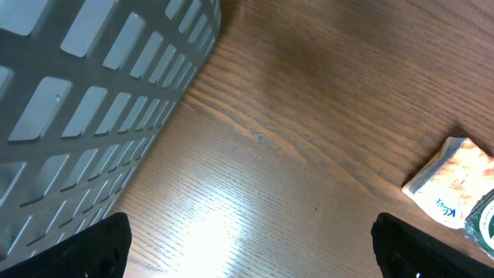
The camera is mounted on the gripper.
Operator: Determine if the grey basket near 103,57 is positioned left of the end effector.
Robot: Yes.
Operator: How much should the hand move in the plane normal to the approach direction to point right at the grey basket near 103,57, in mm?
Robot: Left 67 mm; up 56 mm.
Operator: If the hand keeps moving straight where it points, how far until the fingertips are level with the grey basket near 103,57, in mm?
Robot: 50 mm.
